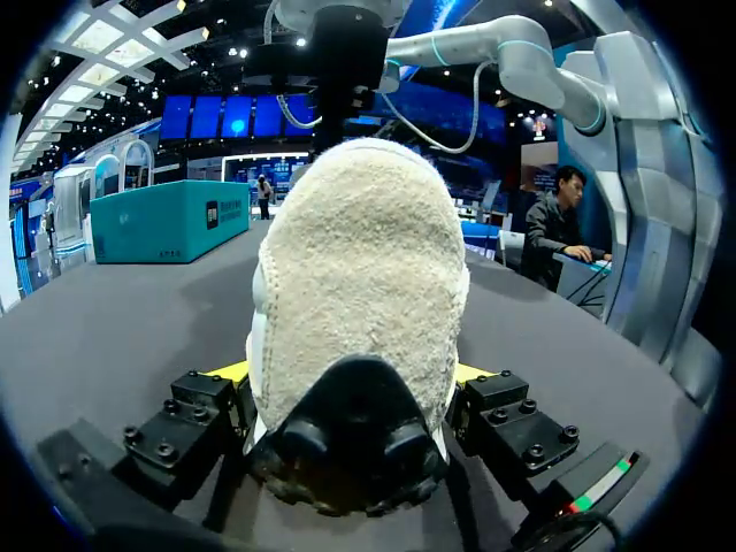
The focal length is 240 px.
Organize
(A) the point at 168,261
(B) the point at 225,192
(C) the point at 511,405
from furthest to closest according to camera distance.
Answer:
1. (B) the point at 225,192
2. (A) the point at 168,261
3. (C) the point at 511,405

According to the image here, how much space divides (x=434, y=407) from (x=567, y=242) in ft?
4.771

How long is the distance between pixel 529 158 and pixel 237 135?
5.973 metres

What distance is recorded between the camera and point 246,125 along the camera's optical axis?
4202 mm

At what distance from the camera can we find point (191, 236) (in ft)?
1.107

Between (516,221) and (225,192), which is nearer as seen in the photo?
(225,192)

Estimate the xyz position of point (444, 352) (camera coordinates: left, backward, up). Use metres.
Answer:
(-0.026, -0.070, -0.024)

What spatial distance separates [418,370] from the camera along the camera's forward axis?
0.217ft

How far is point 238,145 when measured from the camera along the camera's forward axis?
171.76 inches

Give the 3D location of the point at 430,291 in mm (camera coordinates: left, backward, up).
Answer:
(-21, -70, -5)

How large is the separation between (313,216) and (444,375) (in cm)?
6.4

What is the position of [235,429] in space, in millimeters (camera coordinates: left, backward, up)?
(46, -68, -57)

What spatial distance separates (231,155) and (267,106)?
1.373m

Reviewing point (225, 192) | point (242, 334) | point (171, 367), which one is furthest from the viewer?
point (225, 192)

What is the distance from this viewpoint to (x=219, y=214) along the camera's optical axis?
446 millimetres

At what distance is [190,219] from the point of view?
0.327 metres

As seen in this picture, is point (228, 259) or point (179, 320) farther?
point (228, 259)

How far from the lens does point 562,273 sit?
847 mm

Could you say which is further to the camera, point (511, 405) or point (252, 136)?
point (252, 136)

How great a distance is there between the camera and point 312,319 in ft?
0.216

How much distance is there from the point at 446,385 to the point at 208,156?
6.038 m

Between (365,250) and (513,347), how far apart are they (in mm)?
186

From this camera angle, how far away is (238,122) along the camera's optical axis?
161.57 inches
